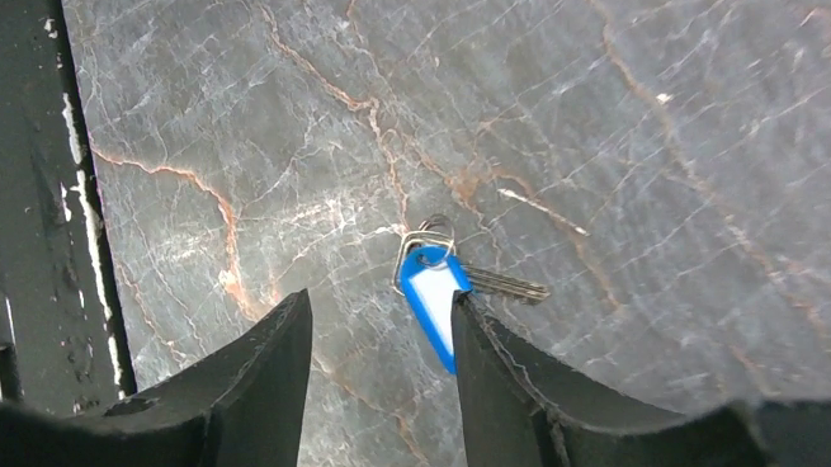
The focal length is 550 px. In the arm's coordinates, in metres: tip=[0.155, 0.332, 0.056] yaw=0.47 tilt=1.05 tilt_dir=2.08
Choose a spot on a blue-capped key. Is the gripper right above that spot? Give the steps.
Blue-capped key: pixel (431, 278)
Where the gripper would land: (391, 309)
Offset right in the image ≈ 0.014 m
Offset up in the image ≈ 0.011 m
Image right, in the arm's axes = (cos(yaw), sin(yaw)) = (cos(0.47), sin(0.47)) = (0.892, 0.453)
Image up, in the arm's axes = (-sin(yaw), cos(yaw)) = (-0.453, 0.892)
Move = offset right · image right + offset up · image up = 0.014 · (0.892, 0.453) + 0.011 · (-0.453, 0.892) = (0.008, 0.016) m
New position = tip + move = (0.155, 0.332) + (0.008, 0.016) = (0.163, 0.348) m
Distance to move = √(0.008² + 0.016²) = 0.018 m
Lined up (within 0.02 m)? 0.018 < 0.02, so yes
